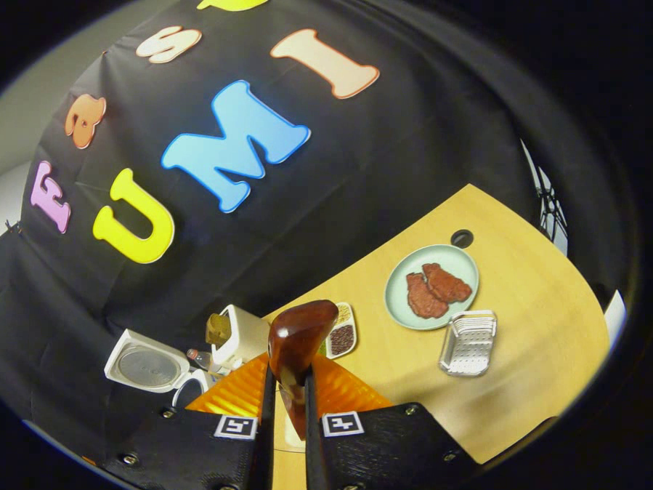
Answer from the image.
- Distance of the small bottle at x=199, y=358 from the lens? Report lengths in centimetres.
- 47.5 cm
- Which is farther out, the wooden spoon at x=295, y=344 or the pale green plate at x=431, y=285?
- The pale green plate
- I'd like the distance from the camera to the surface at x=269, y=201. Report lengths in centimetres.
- 62.4 cm
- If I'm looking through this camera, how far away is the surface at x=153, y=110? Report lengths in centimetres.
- 41.8 cm
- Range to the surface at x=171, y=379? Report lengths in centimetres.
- 47.5 cm
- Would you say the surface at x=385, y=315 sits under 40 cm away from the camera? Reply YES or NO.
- NO
